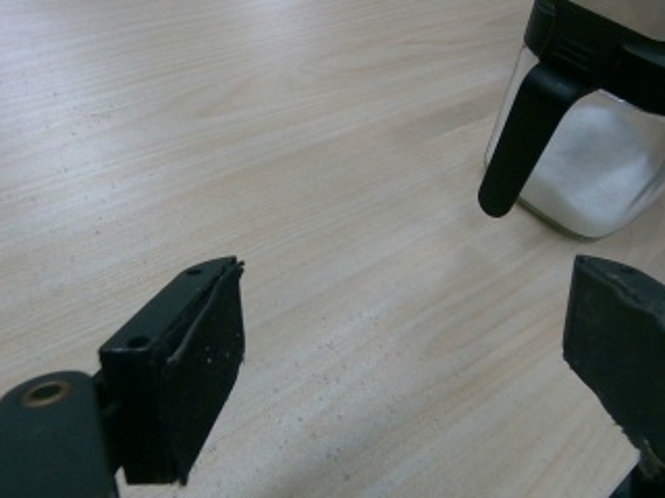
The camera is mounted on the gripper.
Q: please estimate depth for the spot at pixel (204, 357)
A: 7.8 cm.
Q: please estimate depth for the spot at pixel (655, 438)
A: 6.9 cm.
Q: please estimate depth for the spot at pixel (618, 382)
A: 7.8 cm.
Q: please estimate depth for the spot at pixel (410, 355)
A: 15.9 cm.
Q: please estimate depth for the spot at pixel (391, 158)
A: 23.2 cm.
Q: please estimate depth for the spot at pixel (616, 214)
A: 18.6 cm.
